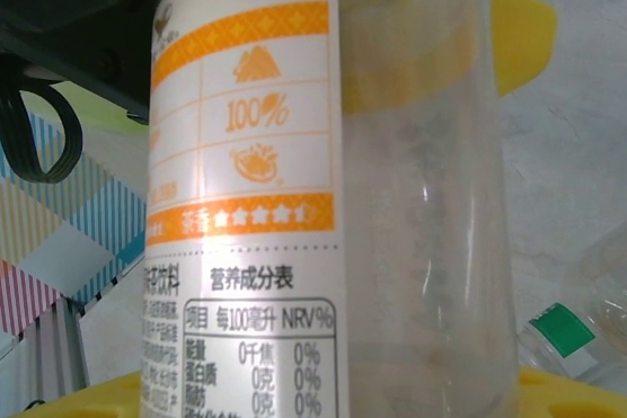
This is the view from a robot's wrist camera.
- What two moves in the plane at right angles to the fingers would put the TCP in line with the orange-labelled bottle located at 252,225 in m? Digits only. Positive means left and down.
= (0.010, -0.049)
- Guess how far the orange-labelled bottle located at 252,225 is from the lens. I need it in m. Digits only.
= 0.050
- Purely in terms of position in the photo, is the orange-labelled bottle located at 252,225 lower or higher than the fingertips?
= higher
